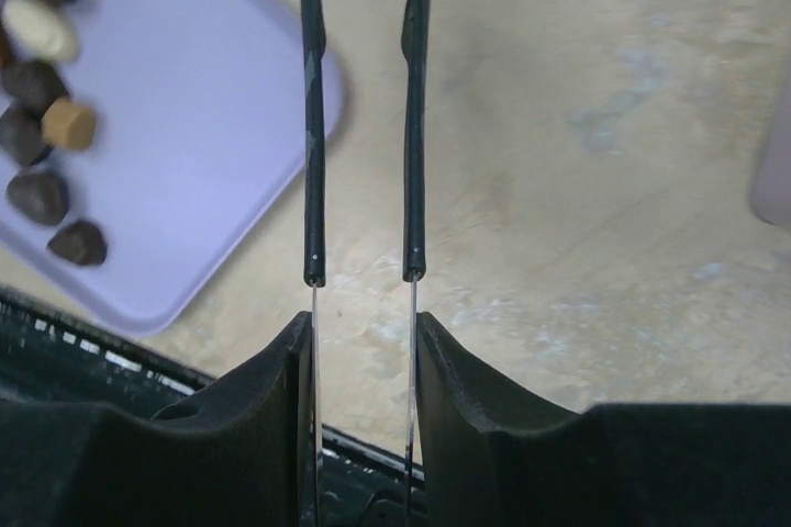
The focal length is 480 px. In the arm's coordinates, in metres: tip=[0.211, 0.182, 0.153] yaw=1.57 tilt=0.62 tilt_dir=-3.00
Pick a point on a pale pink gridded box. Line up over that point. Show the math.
Pale pink gridded box: at (790, 186)
Going straight down, the gripper lands at: (391, 229)
Offset right in the picture ≈ 0.202 m
Offset up in the picture ≈ 0.031 m
Picture right, in the arm's axes = (cos(yaw), sin(yaw)) = (cos(1.57), sin(1.57)) = (0.001, 1.000)
Picture up, in the arm's axes = (-sin(yaw), cos(yaw)) = (-1.000, 0.001)
Move = offset right * picture right + offset up * picture up = 0.202 * (0.001, 1.000) + 0.031 * (-1.000, 0.001) = (-0.031, 0.202) m
Goal = tip + move = (0.211, 0.182) + (-0.031, 0.202) = (0.180, 0.384) m
Distance to move = sqrt((-0.031)^2 + 0.202^2) = 0.204 m
Lined up before moving (within 0.02 m)? 0.204 >= 0.02, so no
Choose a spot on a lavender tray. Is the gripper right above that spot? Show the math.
Lavender tray: at (185, 74)
Going straight down, the gripper lands at: (391, 229)
Offset right in the picture ≈ -0.115 m
Offset up in the picture ≈ 0.088 m
Picture right, in the arm's axes = (cos(yaw), sin(yaw)) = (cos(1.57), sin(1.57)) = (0.001, 1.000)
Picture up, in the arm's axes = (-sin(yaw), cos(yaw)) = (-1.000, 0.001)
Move = offset right * picture right + offset up * picture up = -0.115 * (0.001, 1.000) + 0.088 * (-1.000, 0.001) = (-0.088, -0.115) m
Goal = tip + move = (0.211, 0.182) + (-0.088, -0.115) = (0.123, 0.067) m
Distance to move = sqrt((-0.088)^2 + (-0.115)^2) = 0.145 m
Lined up (within 0.02 m)? 0.145 >= 0.02, so no
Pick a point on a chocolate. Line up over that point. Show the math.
Chocolate: at (13, 132)
Going straight down, the gripper lands at: (391, 229)
Offset right in the picture ≈ -0.207 m
Offset up in the picture ≈ 0.057 m
Picture right, in the arm's axes = (cos(yaw), sin(yaw)) = (cos(1.57), sin(1.57)) = (0.001, 1.000)
Picture up, in the arm's axes = (-sin(yaw), cos(yaw)) = (-1.000, 0.001)
Move = offset right * picture right + offset up * picture up = -0.207 * (0.001, 1.000) + 0.057 * (-1.000, 0.001) = (-0.057, -0.207) m
Goal = tip + move = (0.211, 0.182) + (-0.057, -0.207) = (0.154, -0.025) m
Distance to move = sqrt((-0.057)^2 + (-0.207)^2) = 0.215 m
Lined up before moving (within 0.02 m)? 0.215 >= 0.02, so no
